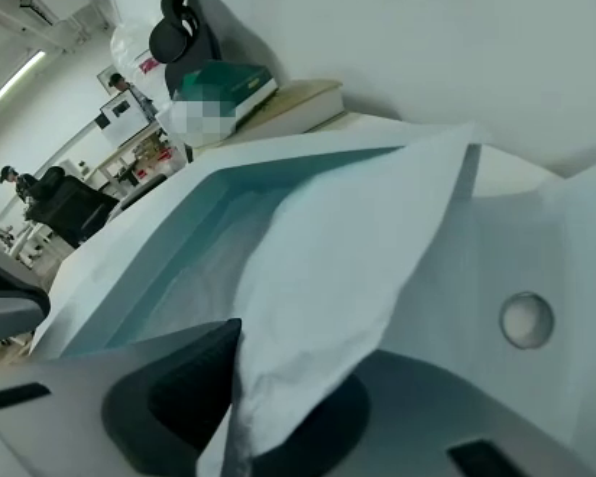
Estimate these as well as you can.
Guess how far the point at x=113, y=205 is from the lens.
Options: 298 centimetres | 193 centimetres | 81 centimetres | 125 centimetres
125 centimetres
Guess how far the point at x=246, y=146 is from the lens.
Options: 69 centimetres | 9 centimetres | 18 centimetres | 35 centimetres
18 centimetres
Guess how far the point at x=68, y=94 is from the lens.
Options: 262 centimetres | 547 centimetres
262 centimetres
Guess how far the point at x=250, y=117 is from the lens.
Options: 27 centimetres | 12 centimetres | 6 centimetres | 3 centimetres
27 centimetres
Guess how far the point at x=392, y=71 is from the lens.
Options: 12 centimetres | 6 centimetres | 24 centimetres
24 centimetres
